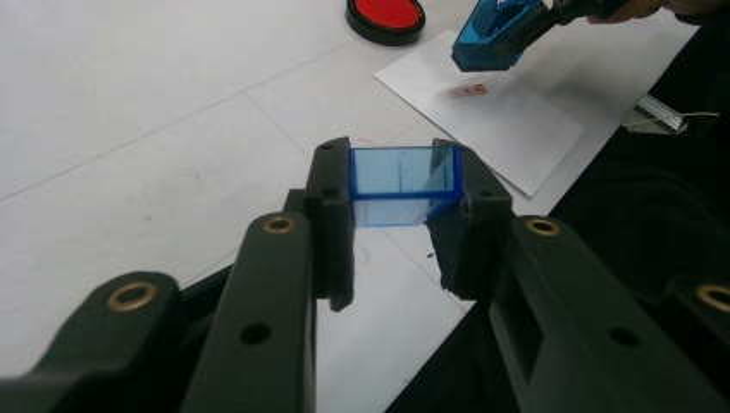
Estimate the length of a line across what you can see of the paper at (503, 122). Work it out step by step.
Actual size ≈ 14.5 cm
Edges: (412, 52), (557, 163)
Apparent size = √((557 - 412)² + (163 - 52)²) = 183 px
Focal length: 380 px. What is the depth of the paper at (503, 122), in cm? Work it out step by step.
Depth = focal length × actual size / apparent size = 380 × 14.5 / 183 = 30.1 cm
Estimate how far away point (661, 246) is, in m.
0.252
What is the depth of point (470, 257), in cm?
9.3
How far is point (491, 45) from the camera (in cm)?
25.5
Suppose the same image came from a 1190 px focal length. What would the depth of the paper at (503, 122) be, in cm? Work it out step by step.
Depth = focal length × actual size / apparent size = 1190 × 14.5 / 183 = 94.3 cm
